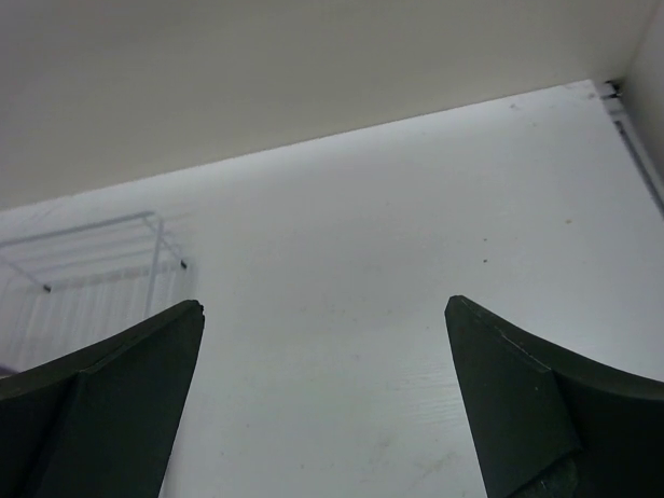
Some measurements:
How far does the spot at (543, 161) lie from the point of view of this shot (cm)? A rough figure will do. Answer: approximately 55 centimeters
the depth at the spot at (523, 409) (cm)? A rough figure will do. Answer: approximately 9 centimeters
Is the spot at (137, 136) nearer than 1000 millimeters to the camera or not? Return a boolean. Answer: true
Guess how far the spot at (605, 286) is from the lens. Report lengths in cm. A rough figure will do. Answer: approximately 46 centimeters
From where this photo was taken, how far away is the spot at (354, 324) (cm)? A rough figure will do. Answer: approximately 51 centimeters
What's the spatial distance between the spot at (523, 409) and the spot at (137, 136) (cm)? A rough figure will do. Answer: approximately 66 centimeters
